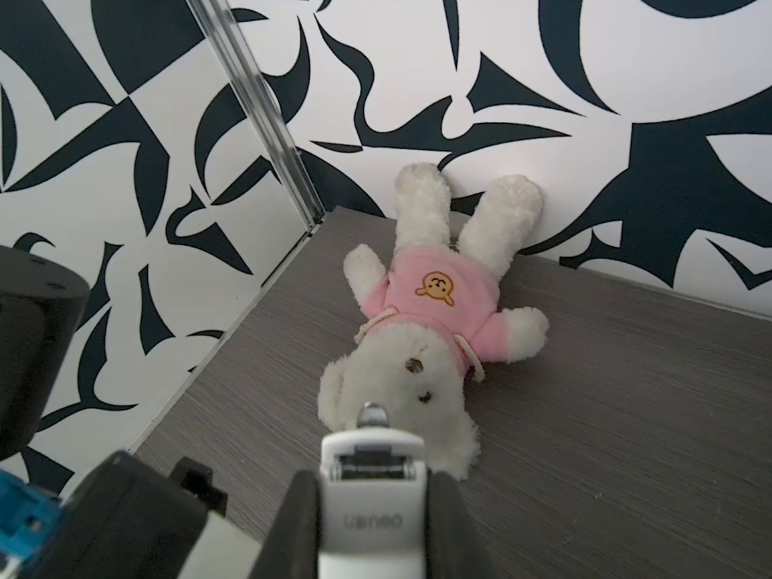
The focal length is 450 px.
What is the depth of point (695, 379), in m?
0.409
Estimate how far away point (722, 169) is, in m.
0.383
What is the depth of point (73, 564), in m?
0.085
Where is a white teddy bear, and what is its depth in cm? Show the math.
Position in the image: (437, 324)
Opposite edges: (357, 301), (545, 337)
Span in the image = sqrt((545 - 357)^2 + (337 - 301)^2) = 191 px
Actual span: about 19.1 cm
Distance = focal length * actual span / span in the image = 450 * 19.1 / 191 = 45.0 cm
